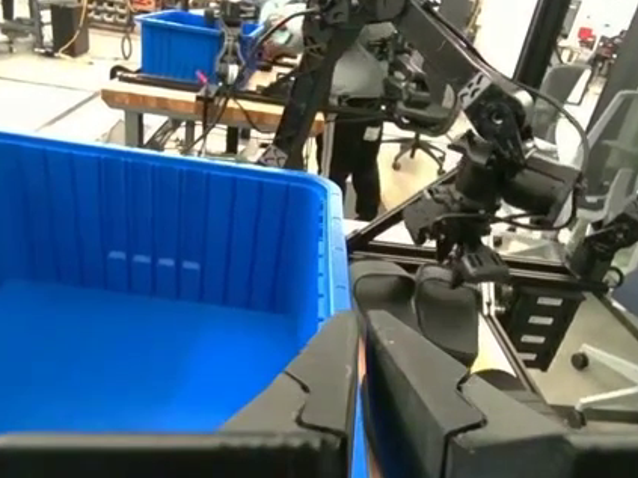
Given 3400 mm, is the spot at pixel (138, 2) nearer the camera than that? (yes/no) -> no
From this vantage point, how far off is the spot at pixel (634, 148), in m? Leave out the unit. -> 2.628
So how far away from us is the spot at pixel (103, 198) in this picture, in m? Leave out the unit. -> 0.628
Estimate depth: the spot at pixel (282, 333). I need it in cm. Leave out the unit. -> 66.5
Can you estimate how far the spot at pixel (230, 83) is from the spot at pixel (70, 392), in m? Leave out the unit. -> 1.595
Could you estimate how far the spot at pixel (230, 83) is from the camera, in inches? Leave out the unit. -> 75.5
